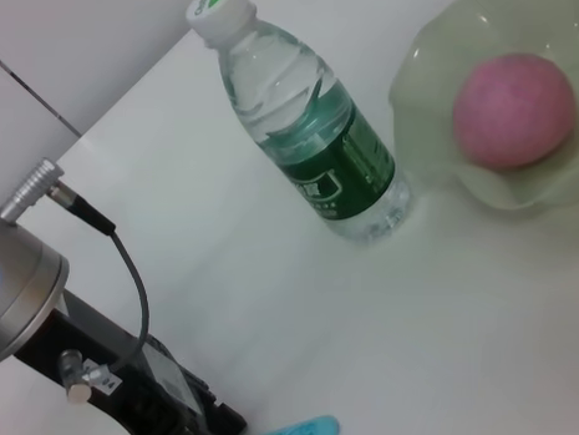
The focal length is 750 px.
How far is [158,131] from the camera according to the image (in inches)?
28.56

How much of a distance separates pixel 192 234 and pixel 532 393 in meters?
0.309

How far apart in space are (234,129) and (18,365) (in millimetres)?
260

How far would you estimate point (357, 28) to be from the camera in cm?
63.8

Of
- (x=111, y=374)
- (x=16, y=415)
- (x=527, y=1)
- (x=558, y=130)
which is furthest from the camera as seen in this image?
(x=16, y=415)

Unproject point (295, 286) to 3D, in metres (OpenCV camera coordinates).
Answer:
(0.004, 0.044, 0.482)

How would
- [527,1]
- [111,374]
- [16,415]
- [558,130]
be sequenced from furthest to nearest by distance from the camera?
[16,415], [527,1], [558,130], [111,374]

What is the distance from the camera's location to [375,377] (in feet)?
1.317

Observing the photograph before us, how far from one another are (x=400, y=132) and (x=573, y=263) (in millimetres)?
117

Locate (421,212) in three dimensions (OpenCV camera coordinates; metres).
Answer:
(0.081, -0.003, 0.459)

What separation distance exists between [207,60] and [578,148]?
17.25 inches

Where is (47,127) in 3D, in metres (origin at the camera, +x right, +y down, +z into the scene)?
(-0.266, -0.099, 0.842)

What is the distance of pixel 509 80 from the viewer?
39.7cm

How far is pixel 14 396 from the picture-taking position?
0.583 m

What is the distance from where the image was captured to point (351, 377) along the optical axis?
41.1cm

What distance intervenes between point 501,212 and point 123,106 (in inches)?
19.56

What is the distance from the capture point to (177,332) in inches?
20.49

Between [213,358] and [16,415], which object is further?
[16,415]

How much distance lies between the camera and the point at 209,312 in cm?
51.4

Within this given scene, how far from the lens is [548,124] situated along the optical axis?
395 mm

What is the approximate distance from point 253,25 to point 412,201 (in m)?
0.154

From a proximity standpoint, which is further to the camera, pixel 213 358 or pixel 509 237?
pixel 213 358
